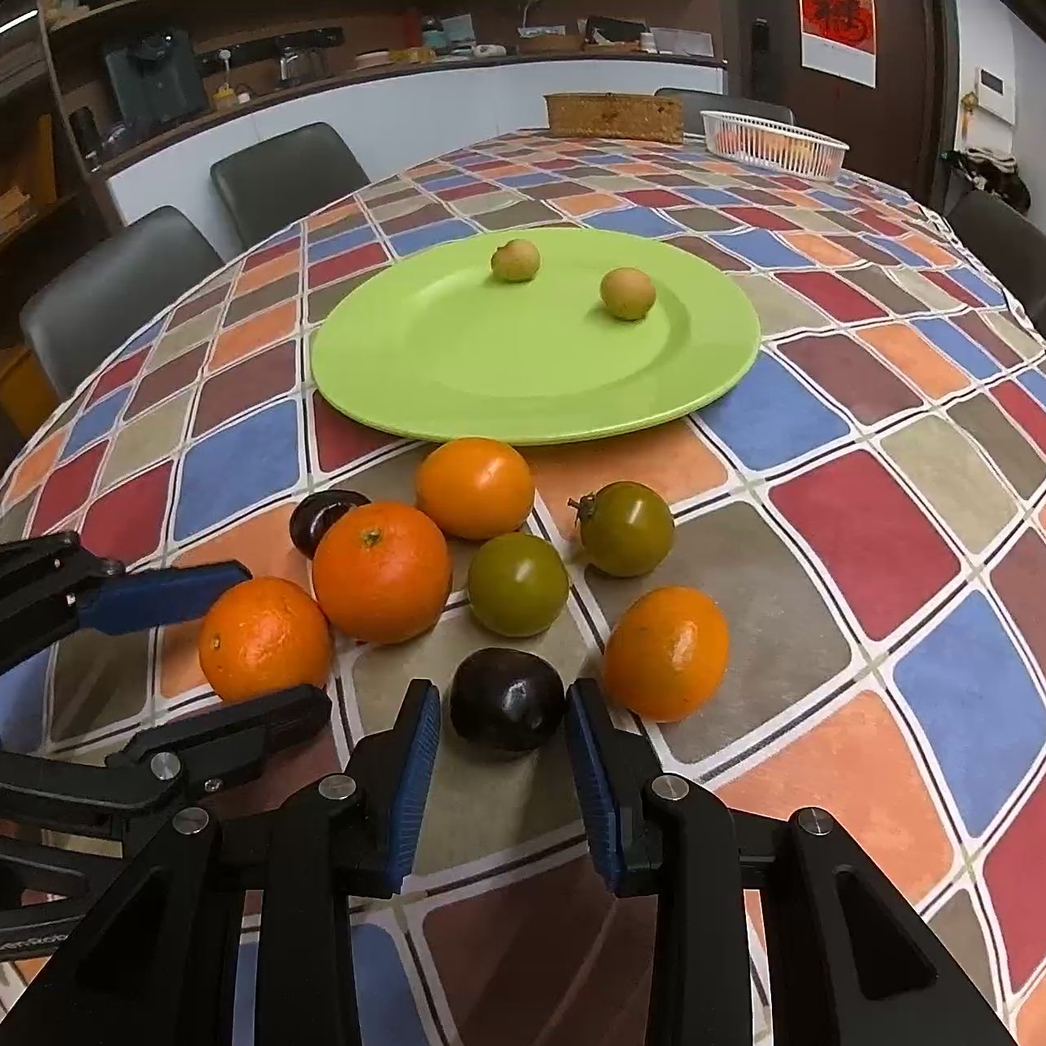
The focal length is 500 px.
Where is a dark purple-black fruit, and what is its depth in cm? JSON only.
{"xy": [505, 696], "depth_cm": 11.3}
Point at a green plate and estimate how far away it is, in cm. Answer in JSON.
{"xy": [438, 349], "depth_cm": 23.0}
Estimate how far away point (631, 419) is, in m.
0.161
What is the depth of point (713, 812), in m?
0.070
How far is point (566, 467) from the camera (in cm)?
18.0
